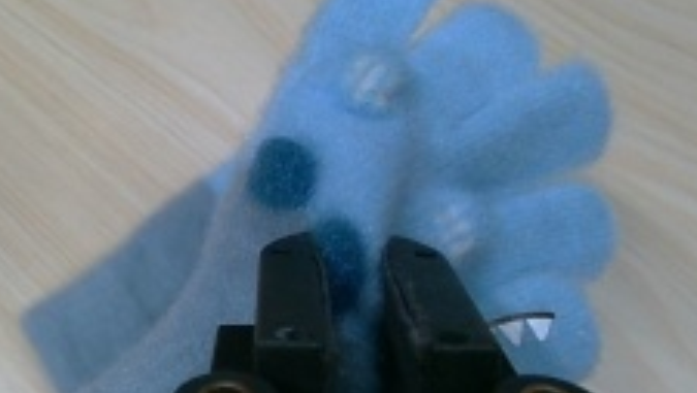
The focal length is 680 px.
(1) Which lies at the greater depth: pixel (240, 69) or pixel (599, 314)?
Solution: pixel (240, 69)
(2) How far away does pixel (326, 208) sit from the point where this was shot? Answer in inches. Leave out the unit.
Solution: 3.5
(3) Find the distance between pixel (227, 310) and pixel (329, 348). Answer in inches. Leave out the unit.
Solution: 1.0
(4) Could you work out the distance between pixel (568, 366) and pixel (453, 119)? Answer in inches. Leave out the unit.
Solution: 1.7
(5) Give an estimate of the distance between pixel (599, 314) and pixel (326, 208). Answer in inches. Leave out the unit.
Solution: 5.3
(6) Depth-wise, which is further back, pixel (329, 348) or pixel (568, 366)?
Solution: pixel (568, 366)
(7) Pixel (227, 310) — depth? Answer in inches. Leave out the unit.
Solution: 3.6
